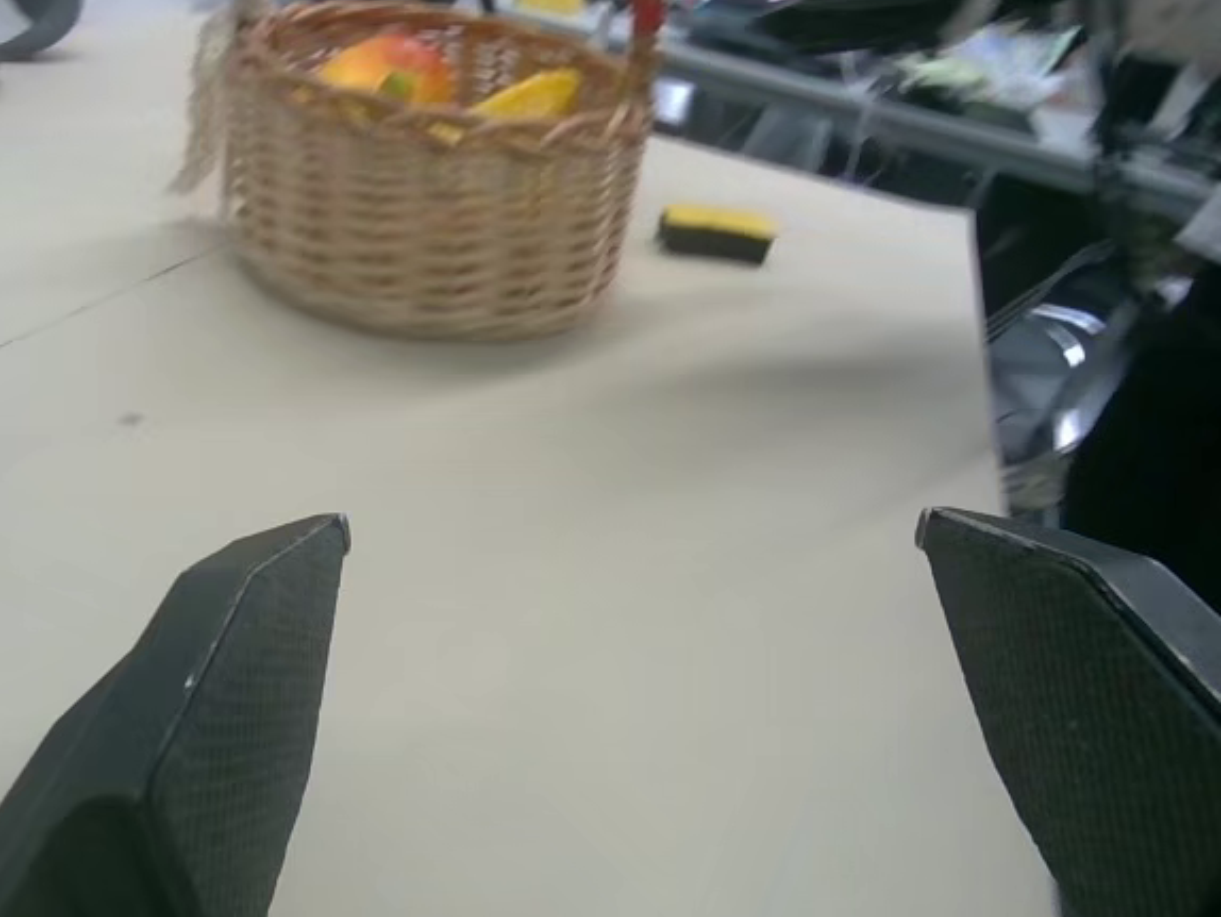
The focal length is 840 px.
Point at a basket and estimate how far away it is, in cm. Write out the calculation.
Location: (424, 222)
Edges: (227, 137), (628, 205)
Apparent span = √((628 − 227)² + (205 − 137)²) = 407 px
True span ≈ 16.5 cm
Depth = focal length × true span ÷ apparent span = 840 × 16.5 ÷ 407 = 34.1 cm
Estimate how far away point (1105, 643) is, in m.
0.068
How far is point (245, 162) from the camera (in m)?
0.334
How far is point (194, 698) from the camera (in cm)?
6.1
